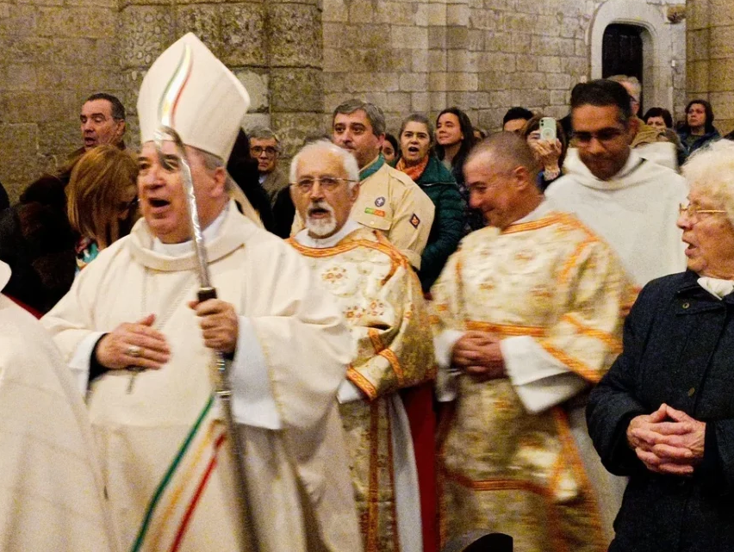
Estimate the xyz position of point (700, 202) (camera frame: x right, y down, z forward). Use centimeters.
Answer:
(65, -14, 209)

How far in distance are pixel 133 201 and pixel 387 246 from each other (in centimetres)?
83

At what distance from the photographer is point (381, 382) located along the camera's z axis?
2756mm

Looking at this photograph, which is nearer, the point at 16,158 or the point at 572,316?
the point at 572,316

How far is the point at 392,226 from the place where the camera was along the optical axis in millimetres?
4664

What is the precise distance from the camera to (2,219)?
3.74 metres

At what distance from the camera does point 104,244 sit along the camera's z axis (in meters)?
3.30

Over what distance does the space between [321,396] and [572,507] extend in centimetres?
76

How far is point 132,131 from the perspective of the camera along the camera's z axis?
16.4 ft

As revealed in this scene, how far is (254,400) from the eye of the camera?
2.26 meters

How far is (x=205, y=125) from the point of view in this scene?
2453 millimetres

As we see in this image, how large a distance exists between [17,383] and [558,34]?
13.5m

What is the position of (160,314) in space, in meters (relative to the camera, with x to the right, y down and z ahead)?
(-0.47, 0.09, 2.47)

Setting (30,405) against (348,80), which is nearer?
(30,405)

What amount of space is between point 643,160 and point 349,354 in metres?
1.41

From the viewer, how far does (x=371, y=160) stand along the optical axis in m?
4.88

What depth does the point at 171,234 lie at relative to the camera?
2472 millimetres

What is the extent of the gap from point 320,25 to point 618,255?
221 centimetres

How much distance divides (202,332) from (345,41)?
9389mm

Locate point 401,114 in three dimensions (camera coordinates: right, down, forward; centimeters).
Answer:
(39, -180, 1198)

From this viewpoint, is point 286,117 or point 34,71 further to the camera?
point 34,71

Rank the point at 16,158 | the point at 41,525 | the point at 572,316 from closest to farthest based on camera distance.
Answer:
the point at 41,525 → the point at 572,316 → the point at 16,158

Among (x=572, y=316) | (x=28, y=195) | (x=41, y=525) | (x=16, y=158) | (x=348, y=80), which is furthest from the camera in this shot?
(x=348, y=80)
